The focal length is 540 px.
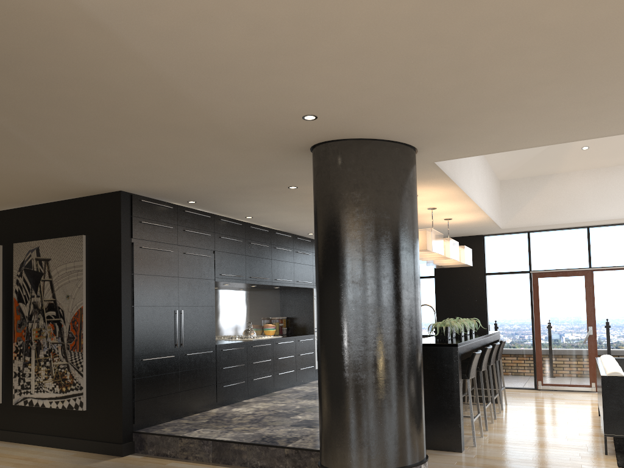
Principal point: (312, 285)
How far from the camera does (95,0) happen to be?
2.25 metres

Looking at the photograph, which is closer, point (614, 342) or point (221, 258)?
point (221, 258)

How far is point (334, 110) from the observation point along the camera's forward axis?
3.54 m

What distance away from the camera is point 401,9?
7.79ft

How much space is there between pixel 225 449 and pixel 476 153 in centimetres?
351

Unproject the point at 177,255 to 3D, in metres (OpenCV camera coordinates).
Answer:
(-1.58, -0.36, 6.32)

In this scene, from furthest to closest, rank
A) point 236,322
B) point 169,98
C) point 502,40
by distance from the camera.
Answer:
point 236,322 → point 169,98 → point 502,40

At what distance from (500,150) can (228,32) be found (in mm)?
2820

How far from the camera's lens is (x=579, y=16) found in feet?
8.09

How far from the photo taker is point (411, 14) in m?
2.41

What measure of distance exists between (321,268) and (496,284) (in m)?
6.30

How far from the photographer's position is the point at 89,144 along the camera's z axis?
4116 millimetres

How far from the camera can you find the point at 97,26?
2.45 meters

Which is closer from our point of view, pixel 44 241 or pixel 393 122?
pixel 393 122

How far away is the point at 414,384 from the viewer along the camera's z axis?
4202 mm

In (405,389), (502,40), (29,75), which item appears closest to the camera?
(502,40)

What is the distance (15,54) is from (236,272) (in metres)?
4.82

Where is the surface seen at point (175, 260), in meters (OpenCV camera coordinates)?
(-1.59, -0.29, 6.29)

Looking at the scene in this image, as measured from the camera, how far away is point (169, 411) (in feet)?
20.0

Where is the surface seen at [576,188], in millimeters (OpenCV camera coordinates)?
(4196, -1536, 8525)

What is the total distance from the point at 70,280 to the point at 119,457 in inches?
77.3

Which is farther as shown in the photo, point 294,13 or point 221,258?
point 221,258

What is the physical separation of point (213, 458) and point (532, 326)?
6353 millimetres
